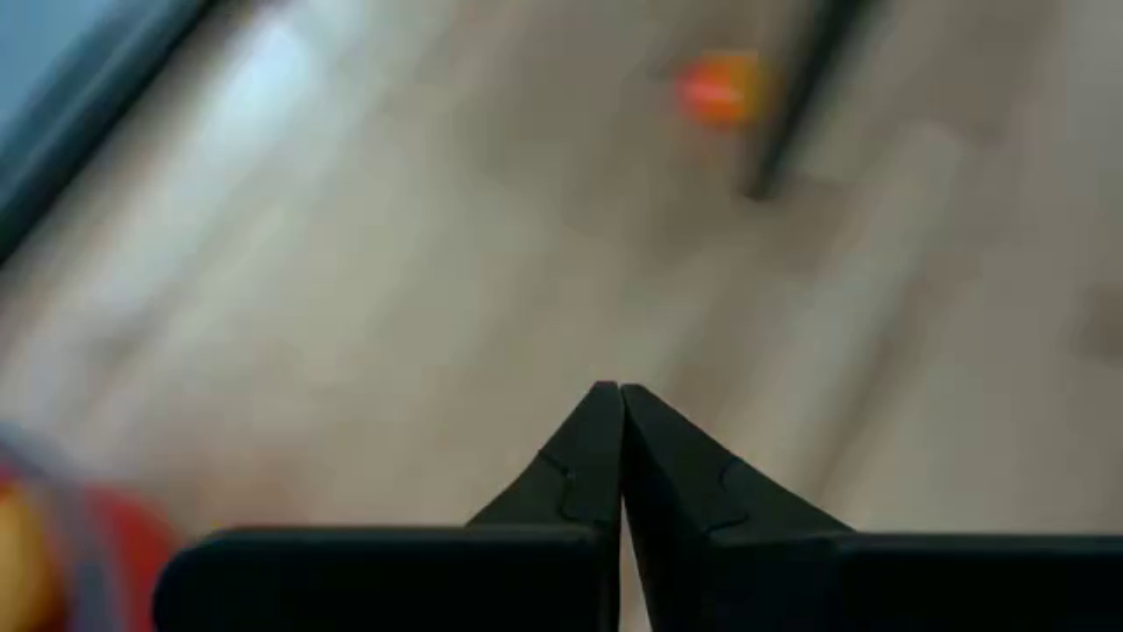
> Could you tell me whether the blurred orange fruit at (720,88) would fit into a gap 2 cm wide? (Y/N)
N
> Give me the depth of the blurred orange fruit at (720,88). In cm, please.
~26.3 cm
